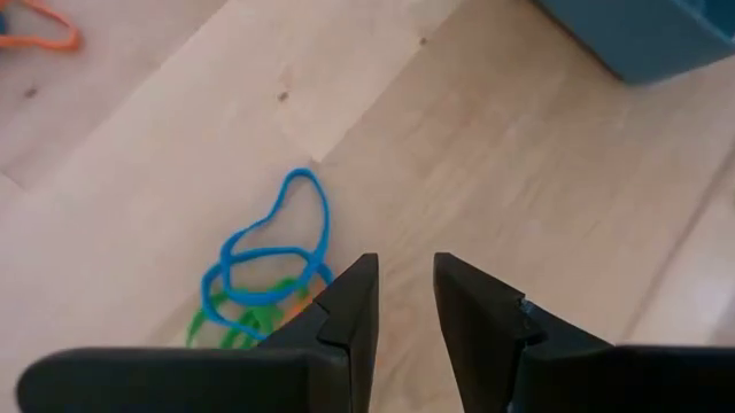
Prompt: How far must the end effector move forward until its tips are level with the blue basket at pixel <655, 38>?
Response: ~0.107 metres

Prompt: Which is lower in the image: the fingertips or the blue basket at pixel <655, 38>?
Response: the fingertips

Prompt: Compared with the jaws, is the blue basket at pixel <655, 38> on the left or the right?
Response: right

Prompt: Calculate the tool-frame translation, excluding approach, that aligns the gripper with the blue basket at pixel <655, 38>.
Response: right by 0.132 metres and up by 0.073 metres

